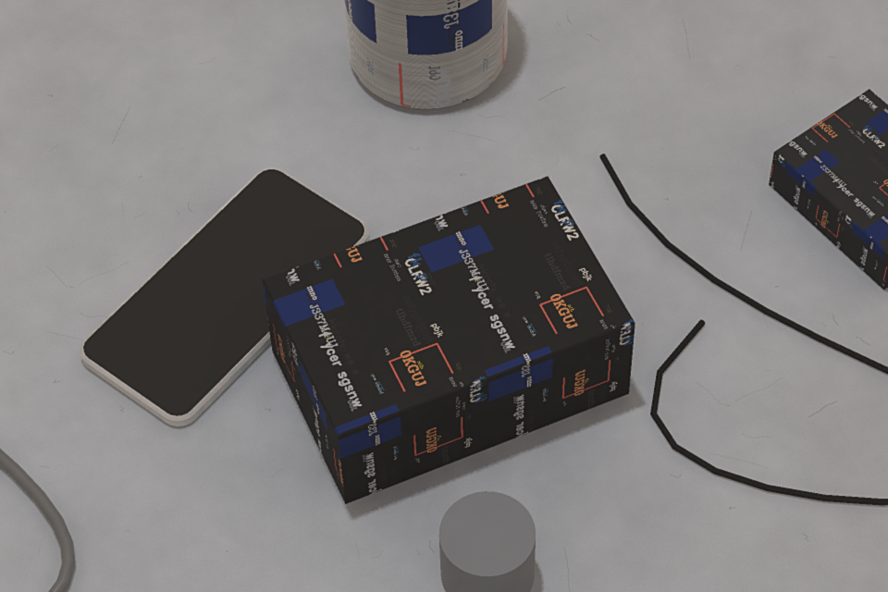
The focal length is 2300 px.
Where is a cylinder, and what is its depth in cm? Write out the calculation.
Pixel: (487, 545)
Edges: (439, 541), (535, 541)
Size in the image = 535 - 439 = 96 px
Real size ≈ 4.4 cm
Distance = focal length · real size / size in the image = 2300 · 4.4 / 96 = 105.4 cm
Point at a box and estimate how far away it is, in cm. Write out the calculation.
Pixel: (449, 338)
Edges: (294, 395), (606, 274)
Size in the image = √((606 - 294)² + (395 - 274)²) = 335 px
Real size ≈ 16.5 cm
Distance = focal length · real size / size in the image = 2300 · 16.5 / 335 = 113.3 cm
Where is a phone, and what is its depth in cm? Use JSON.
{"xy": [215, 297], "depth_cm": 118.4}
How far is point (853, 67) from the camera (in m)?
1.274
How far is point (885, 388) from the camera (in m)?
1.154
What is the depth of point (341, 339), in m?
1.099
